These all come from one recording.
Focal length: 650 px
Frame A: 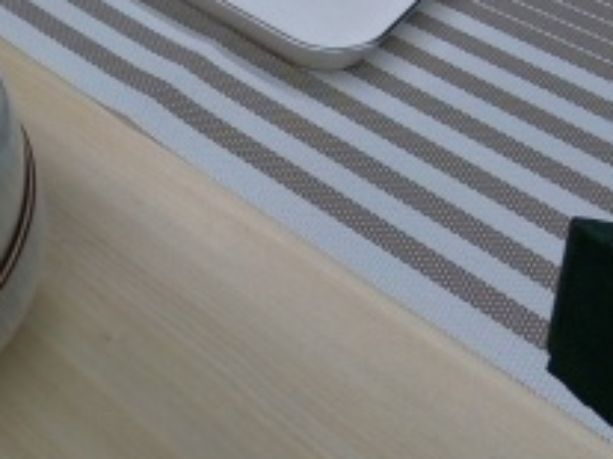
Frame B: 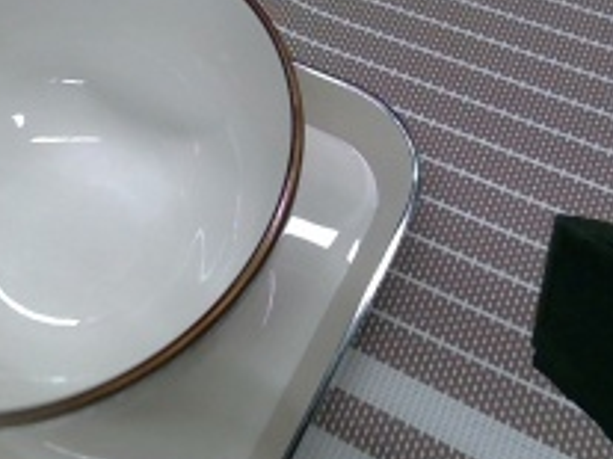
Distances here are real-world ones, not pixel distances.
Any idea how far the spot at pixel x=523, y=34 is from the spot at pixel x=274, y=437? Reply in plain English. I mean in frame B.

About 154mm.

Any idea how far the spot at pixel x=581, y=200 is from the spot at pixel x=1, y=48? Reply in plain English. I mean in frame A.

I'd say 253mm.

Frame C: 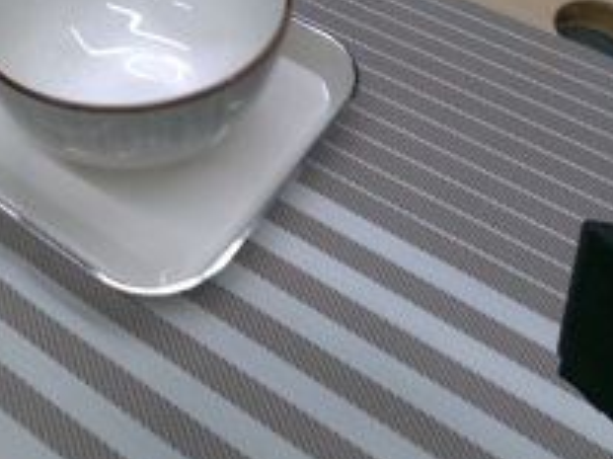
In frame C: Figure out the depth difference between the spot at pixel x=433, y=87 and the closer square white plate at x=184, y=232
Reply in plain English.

Approximately 64mm.

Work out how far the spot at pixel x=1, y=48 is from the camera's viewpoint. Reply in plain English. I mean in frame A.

That's 272mm.

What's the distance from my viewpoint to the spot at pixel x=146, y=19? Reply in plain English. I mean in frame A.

It's about 293mm away.

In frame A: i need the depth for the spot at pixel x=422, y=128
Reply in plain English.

It's roughly 278mm from the lens.

